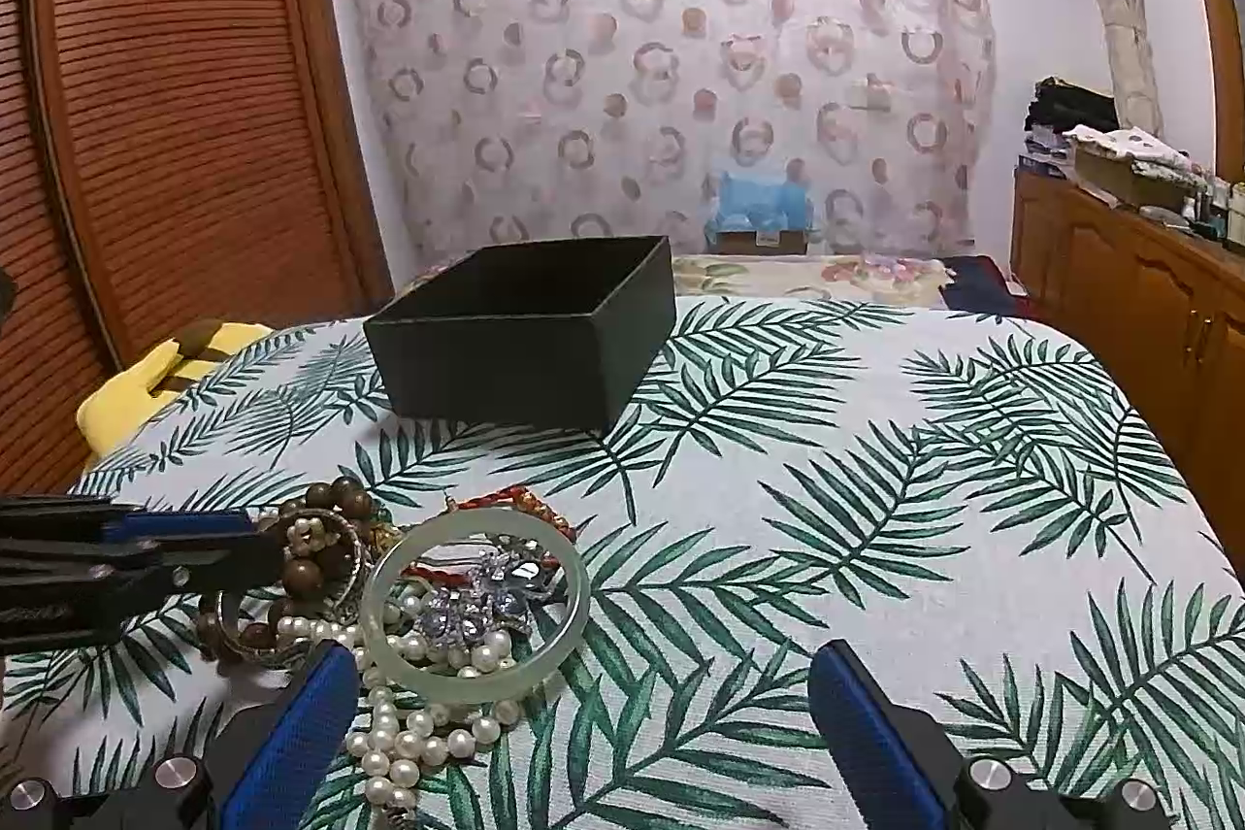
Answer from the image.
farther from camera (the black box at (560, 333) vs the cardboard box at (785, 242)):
The cardboard box
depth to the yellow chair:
55.1 centimetres
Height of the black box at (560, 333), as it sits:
5.6 centimetres
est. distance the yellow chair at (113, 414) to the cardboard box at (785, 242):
186.9 centimetres
